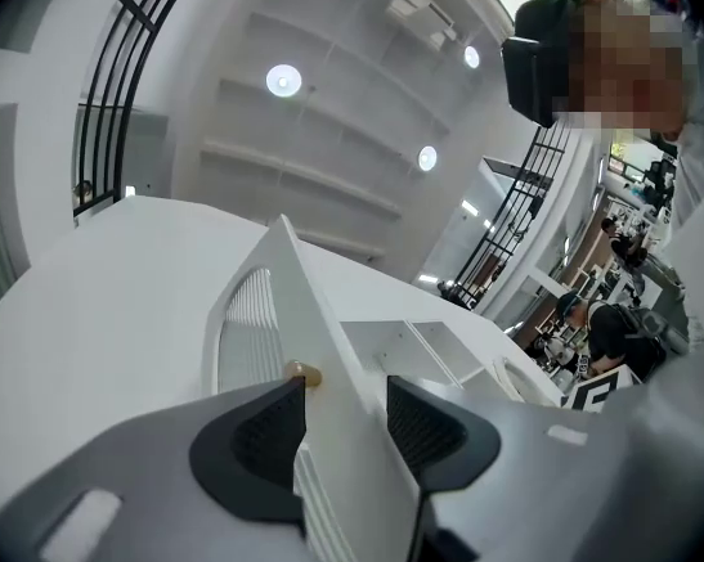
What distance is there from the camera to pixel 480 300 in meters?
3.36

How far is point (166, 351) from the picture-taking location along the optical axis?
0.43 m

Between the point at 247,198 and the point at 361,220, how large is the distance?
9.112 feet

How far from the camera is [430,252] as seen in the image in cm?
489.6

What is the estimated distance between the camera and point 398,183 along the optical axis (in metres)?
4.77

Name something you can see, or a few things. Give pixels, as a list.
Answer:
- white slatted door [315,322]

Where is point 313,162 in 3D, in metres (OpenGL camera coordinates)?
(-0.803, 2.537, -3.741)

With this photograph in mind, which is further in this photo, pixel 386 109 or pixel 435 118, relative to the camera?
pixel 435 118

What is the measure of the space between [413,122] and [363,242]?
334.4cm

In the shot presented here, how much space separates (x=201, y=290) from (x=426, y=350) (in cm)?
95.1

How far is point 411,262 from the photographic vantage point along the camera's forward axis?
206.17 inches

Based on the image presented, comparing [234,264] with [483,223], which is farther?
[483,223]

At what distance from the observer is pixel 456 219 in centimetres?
502.3

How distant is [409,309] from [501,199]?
21.798 feet

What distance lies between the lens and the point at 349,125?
346.7cm

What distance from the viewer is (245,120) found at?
2.75 meters

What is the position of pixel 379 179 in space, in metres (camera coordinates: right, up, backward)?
(0.684, 2.539, -4.528)

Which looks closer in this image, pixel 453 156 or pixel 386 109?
pixel 386 109
